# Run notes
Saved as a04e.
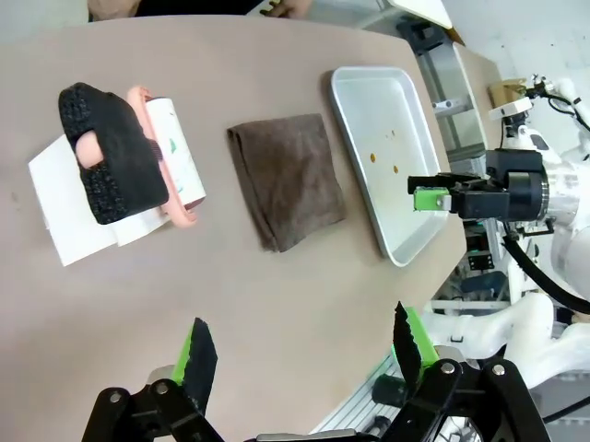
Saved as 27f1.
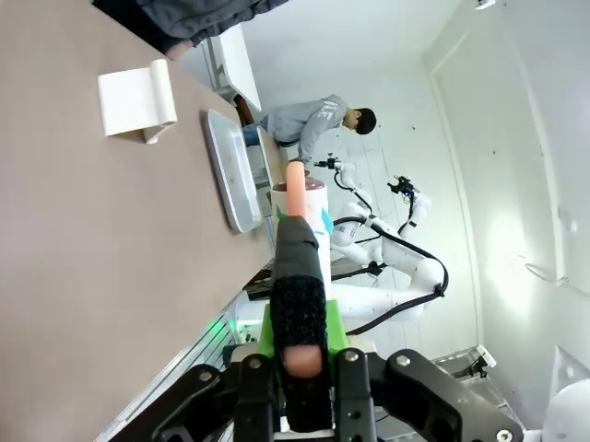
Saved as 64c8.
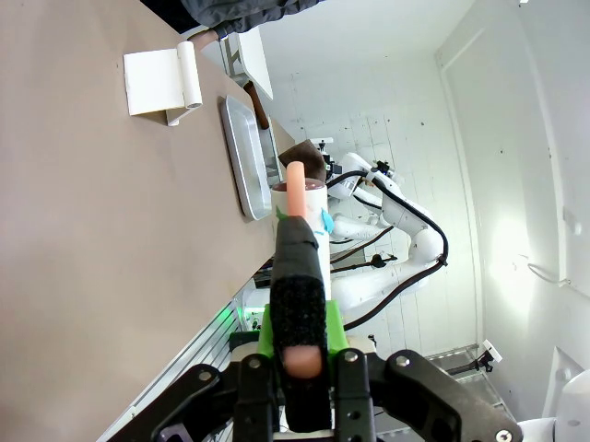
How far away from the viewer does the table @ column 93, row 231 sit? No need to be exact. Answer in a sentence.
That's 32 cm.
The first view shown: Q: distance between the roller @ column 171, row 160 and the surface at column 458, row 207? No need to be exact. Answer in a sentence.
They're about 28 cm apart.
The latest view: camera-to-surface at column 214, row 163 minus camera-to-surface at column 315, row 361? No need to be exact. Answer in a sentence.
The gap is 62 cm.
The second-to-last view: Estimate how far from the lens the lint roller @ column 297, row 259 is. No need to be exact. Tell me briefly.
Looks like 12 cm.
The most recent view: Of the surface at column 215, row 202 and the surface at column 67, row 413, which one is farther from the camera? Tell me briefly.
The surface at column 215, row 202.
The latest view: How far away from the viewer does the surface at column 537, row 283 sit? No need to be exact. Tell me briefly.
Close to 237 cm.
